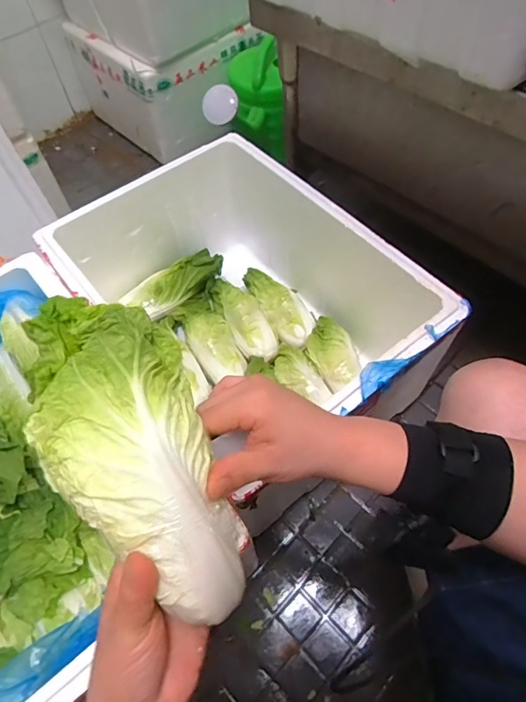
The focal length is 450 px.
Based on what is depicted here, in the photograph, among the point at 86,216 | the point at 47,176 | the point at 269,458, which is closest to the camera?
the point at 269,458

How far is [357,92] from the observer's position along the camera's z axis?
0.736 m

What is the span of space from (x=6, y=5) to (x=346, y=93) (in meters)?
1.038

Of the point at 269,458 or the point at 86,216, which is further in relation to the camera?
the point at 86,216

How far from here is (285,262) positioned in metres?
1.006

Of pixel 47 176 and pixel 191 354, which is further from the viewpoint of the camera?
pixel 47 176

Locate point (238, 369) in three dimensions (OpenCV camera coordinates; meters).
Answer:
(-0.047, 0.035, 0.866)

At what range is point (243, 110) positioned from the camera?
118.9 centimetres

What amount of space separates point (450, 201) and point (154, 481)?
2.405 ft

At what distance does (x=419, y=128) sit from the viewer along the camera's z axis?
700mm

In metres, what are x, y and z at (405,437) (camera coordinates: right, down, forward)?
(0.109, 0.066, 0.342)

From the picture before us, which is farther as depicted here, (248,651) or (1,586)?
(248,651)

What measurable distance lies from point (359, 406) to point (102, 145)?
4.132 feet

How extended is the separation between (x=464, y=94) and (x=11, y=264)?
2.359 feet

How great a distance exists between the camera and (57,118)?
4.675 feet

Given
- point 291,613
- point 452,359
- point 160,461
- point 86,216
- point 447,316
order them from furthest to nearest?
1. point 452,359
2. point 86,216
3. point 291,613
4. point 447,316
5. point 160,461

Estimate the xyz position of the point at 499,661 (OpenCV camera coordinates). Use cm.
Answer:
(20.4, 26.8, 38.7)

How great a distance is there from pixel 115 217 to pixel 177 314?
22.5 cm

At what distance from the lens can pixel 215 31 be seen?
1158 millimetres

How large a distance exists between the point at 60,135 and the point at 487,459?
5.144 ft

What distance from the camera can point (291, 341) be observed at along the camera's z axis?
3.012ft

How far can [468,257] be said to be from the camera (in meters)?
0.833

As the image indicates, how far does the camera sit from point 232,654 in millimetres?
703
